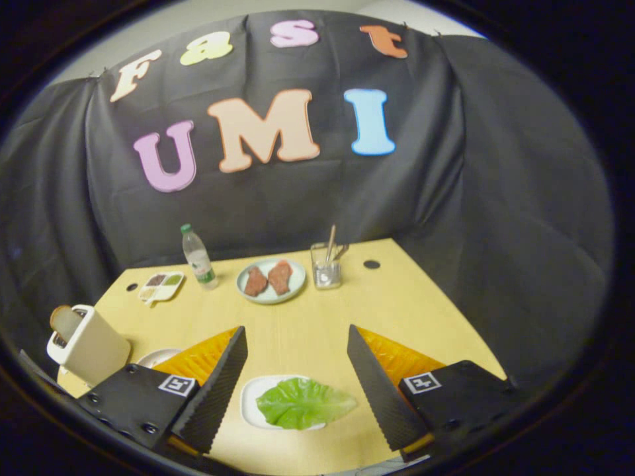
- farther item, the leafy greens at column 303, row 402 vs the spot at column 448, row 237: the spot at column 448, row 237
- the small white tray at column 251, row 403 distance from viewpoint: 252 mm
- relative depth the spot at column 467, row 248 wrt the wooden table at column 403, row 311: 240 mm
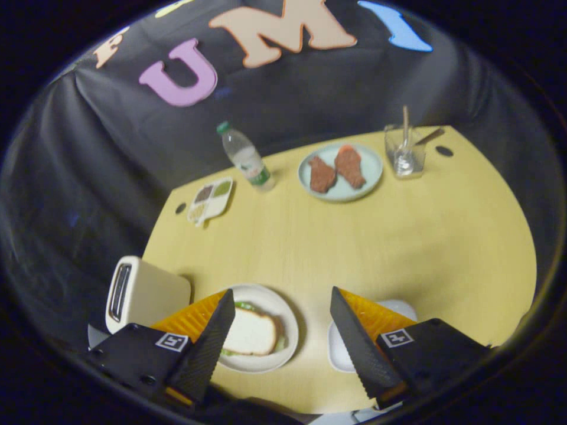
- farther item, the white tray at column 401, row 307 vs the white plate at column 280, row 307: the white plate
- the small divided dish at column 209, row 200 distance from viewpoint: 581 mm
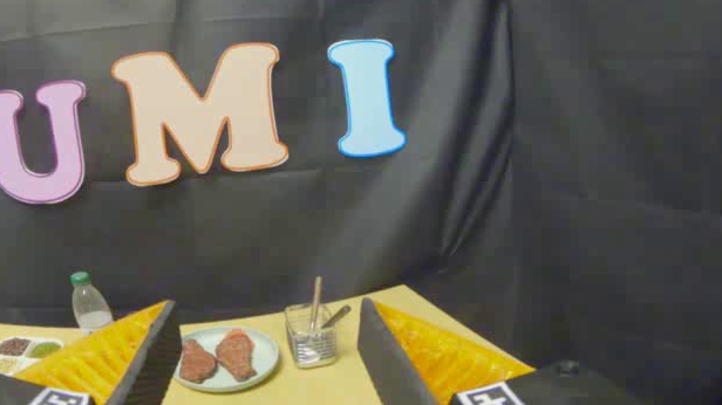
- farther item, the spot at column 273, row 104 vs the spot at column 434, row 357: the spot at column 273, row 104
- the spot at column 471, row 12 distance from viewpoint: 815 mm
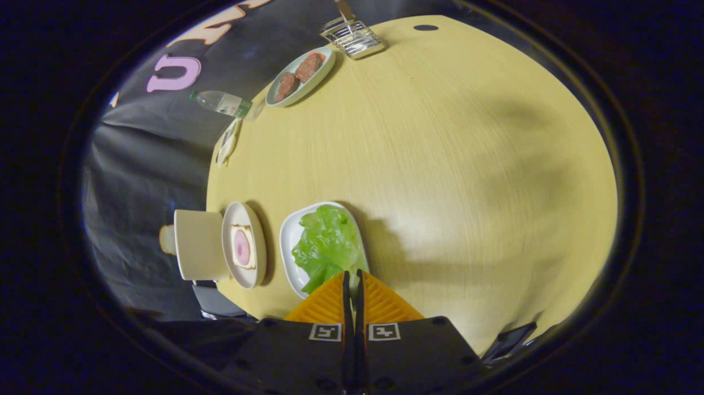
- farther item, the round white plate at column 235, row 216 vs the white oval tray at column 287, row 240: the round white plate
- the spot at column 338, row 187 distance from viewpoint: 229 mm
